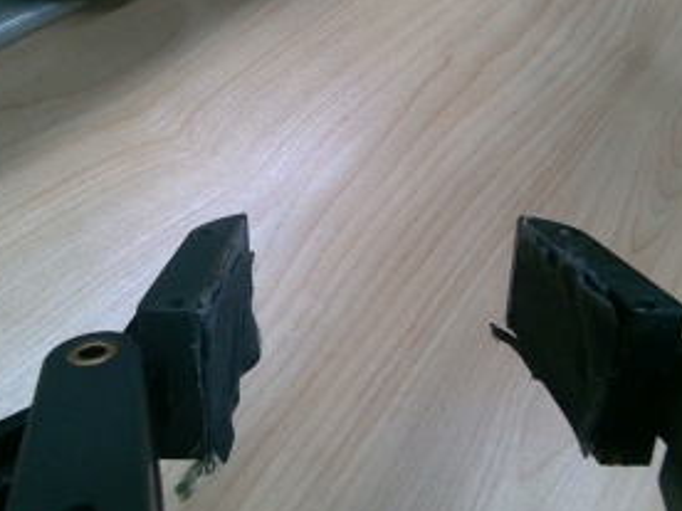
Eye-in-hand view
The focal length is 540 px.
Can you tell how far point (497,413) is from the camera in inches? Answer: Depth: 7.8 inches.
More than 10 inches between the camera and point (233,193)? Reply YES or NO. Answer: NO
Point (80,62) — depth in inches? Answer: Its depth is about 7.9 inches.
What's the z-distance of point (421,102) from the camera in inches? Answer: 9.9 inches from the camera.
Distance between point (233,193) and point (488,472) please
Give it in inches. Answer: Best guess: 5.3 inches.
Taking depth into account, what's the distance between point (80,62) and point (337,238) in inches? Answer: Close to 4.7 inches.
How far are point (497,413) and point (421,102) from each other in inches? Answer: Best guess: 5.6 inches.
